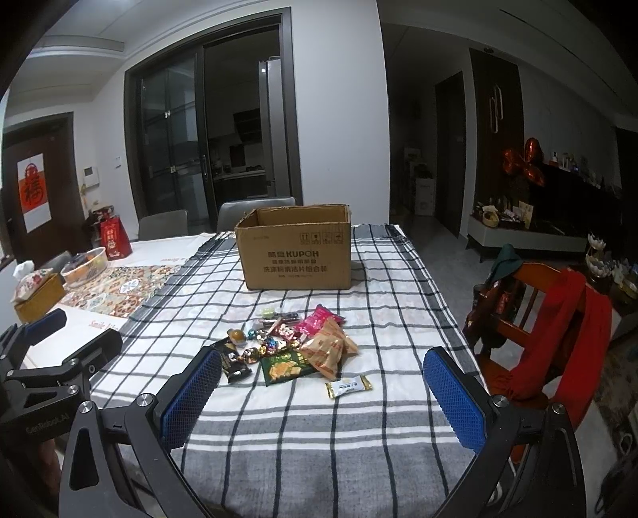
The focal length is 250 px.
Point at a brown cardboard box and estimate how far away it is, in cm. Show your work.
Pixel: (289, 247)
Edges: (238, 247), (350, 247)
Size in the image = 350 - 238 = 112 px
Real size ≈ 22.7 cm
Distance from the camera = focal length · real size / size in the image = 250 · 22.7 / 112 = 50.7 cm
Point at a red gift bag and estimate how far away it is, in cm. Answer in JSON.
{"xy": [114, 236], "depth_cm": 78.1}
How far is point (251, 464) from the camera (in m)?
0.208
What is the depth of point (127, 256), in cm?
84.0
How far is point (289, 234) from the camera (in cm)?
46.3
